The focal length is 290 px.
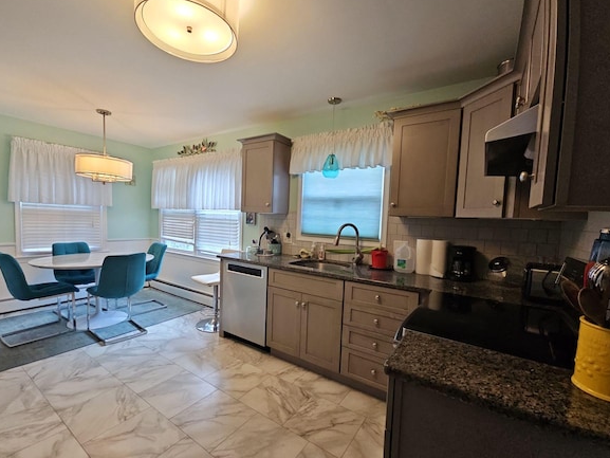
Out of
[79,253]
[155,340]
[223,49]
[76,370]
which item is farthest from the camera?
[79,253]

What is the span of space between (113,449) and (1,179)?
378 cm

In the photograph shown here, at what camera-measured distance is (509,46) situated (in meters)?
1.95

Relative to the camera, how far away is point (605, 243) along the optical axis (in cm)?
115

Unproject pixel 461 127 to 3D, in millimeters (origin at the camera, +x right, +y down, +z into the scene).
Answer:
(1100, -713, 2093)

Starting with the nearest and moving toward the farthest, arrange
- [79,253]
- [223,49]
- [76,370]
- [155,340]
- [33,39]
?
[223,49] < [33,39] < [76,370] < [155,340] < [79,253]

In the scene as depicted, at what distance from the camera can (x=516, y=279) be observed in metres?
2.15

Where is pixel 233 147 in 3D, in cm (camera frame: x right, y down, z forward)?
(-98, -109, 386)

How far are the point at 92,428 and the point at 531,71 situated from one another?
2972 mm

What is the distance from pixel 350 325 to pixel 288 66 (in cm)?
206

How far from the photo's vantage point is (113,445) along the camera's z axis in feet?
5.10

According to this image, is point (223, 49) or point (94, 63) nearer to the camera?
point (223, 49)

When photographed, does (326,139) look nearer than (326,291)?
No

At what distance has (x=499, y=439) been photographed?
2.39 ft

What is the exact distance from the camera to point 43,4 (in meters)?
1.62

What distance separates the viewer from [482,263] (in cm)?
230

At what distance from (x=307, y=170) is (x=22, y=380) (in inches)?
119

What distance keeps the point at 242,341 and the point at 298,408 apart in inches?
46.7

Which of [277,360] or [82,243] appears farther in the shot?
[82,243]

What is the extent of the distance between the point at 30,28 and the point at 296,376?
312 centimetres

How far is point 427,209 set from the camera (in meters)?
2.23

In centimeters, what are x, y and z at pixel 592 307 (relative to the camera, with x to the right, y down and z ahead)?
(73, 20, 76)

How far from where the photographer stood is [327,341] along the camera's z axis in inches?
91.9
